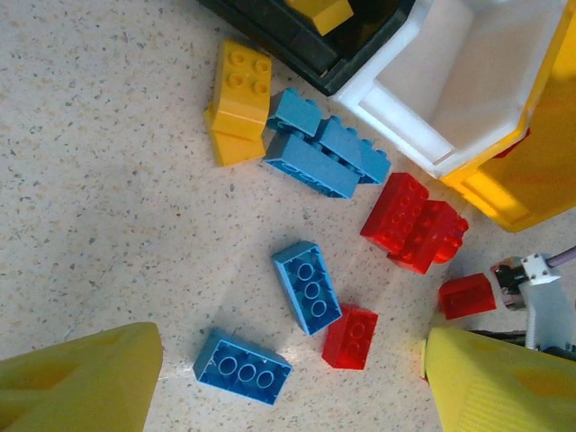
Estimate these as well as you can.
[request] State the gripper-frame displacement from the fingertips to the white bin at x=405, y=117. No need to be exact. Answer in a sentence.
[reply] For the tool tip to get to the white bin at x=405, y=117, move it 3 in right, 1 in up and 8 in forward.
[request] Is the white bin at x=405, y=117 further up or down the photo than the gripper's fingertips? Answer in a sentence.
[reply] The white bin at x=405, y=117 is further up in the photo.
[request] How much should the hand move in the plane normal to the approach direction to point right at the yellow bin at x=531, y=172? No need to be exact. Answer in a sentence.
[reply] The alignment correction needed for the yellow bin at x=531, y=172 in the end effector's frame is 9 in right and 2 in down.
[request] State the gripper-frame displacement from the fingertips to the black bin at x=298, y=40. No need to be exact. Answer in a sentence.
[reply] For the tool tip to get to the black bin at x=298, y=40, move it 0 in right, 3 in up and 7 in forward.
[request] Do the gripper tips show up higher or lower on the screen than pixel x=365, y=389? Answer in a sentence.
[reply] In the frame, the gripper tips appear higher than pixel x=365, y=389.
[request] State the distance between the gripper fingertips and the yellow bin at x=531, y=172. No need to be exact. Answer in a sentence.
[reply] The gap from the gripper tips to the yellow bin at x=531, y=172 is around 14 in.
